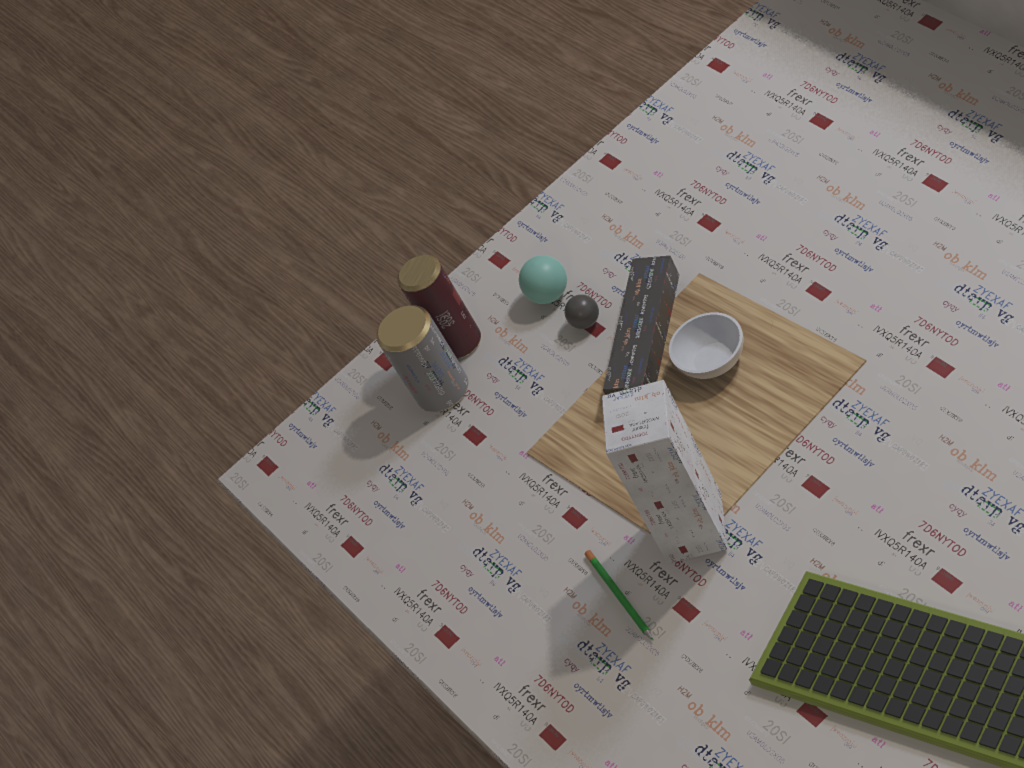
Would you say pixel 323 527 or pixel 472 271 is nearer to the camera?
pixel 323 527

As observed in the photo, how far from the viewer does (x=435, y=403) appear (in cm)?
239.0

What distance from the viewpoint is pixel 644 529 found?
219.3 cm

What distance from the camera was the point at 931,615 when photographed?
78.38 inches

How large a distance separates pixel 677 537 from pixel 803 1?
0.824 meters

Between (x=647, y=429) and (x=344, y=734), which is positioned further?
(x=344, y=734)

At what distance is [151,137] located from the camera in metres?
4.141

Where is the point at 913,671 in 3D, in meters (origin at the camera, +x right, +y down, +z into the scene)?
(0.376, 0.269, 1.958)

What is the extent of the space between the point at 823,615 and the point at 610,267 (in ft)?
1.912

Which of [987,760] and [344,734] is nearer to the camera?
[987,760]

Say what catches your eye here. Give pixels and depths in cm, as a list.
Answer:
- box (664, 471): 203.5 cm
- keyboard (900, 668): 196.5 cm

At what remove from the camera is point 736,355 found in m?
2.253

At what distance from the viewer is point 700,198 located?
8.082 ft

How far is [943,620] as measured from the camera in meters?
1.979

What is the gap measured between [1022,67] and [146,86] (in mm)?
2291

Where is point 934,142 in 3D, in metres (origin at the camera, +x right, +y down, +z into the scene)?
(0.481, -0.275, 2.382)

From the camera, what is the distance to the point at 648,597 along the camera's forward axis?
7.023ft

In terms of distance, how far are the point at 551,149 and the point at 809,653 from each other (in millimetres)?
1820
